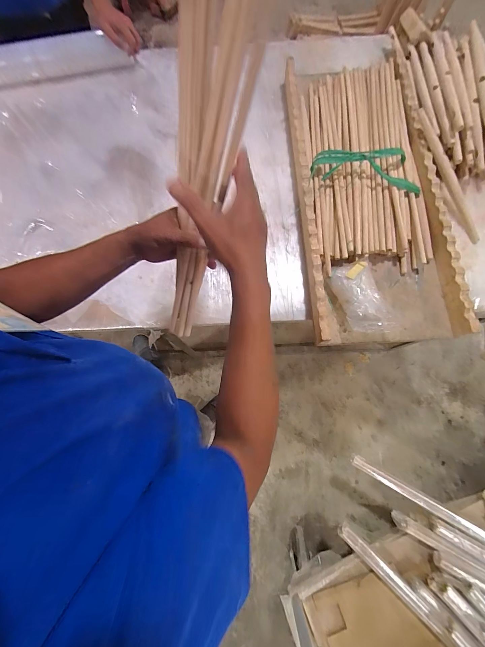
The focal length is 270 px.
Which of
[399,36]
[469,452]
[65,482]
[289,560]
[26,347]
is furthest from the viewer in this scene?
[469,452]

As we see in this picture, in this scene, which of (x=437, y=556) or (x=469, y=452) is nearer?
(x=437, y=556)

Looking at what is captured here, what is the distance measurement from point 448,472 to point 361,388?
0.521 meters

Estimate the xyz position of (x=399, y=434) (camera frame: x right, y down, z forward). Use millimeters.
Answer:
(776, 549, 1346)

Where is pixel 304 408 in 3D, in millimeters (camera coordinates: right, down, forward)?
(313, 424, 1363)

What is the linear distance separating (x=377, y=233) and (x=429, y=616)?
122.9 cm

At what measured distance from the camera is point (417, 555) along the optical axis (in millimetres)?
960

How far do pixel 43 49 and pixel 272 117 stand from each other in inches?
29.46

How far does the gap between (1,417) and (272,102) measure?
44.18 inches

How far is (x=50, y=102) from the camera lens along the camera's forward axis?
886 mm

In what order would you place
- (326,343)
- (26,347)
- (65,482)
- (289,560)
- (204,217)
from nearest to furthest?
(65,482)
(26,347)
(204,217)
(326,343)
(289,560)

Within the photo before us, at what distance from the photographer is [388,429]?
1355mm

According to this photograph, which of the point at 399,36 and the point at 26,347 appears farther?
the point at 399,36

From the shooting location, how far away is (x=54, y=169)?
0.804 metres

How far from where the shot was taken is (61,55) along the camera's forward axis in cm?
87.2

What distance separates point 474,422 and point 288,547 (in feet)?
3.502

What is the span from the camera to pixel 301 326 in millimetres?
1380

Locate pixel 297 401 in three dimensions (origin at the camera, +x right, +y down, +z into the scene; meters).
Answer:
(0.280, 0.394, 1.374)

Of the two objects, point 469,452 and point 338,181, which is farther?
point 469,452

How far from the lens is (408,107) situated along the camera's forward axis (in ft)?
2.577

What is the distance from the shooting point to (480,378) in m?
1.379

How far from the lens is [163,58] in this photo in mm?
911

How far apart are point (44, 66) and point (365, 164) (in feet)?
3.503
